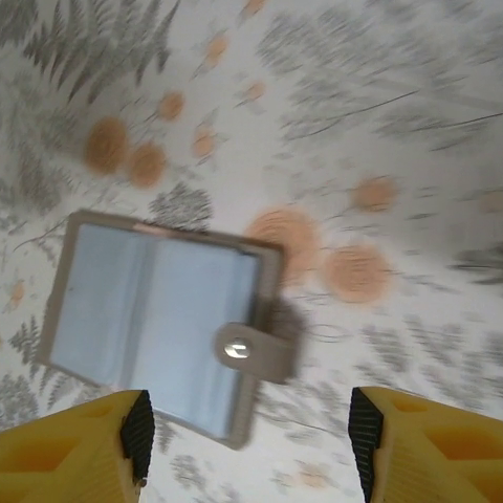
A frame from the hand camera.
| end effector tip to the card holder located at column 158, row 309 distance | 5.8 inches |
